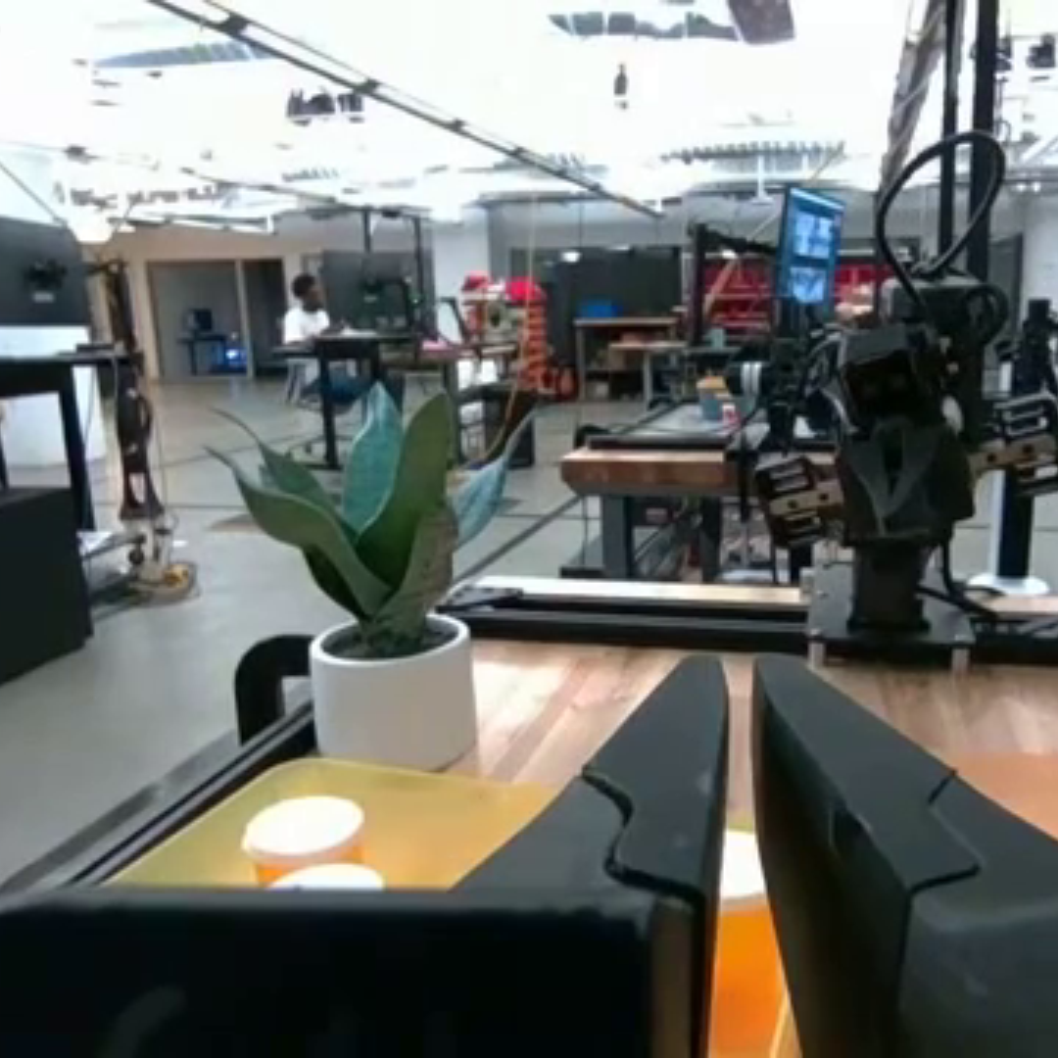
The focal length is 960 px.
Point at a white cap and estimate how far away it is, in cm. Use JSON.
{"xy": [301, 833], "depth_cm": 38.4}
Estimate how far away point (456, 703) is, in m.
0.596
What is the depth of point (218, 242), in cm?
557.3
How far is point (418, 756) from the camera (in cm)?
58.1
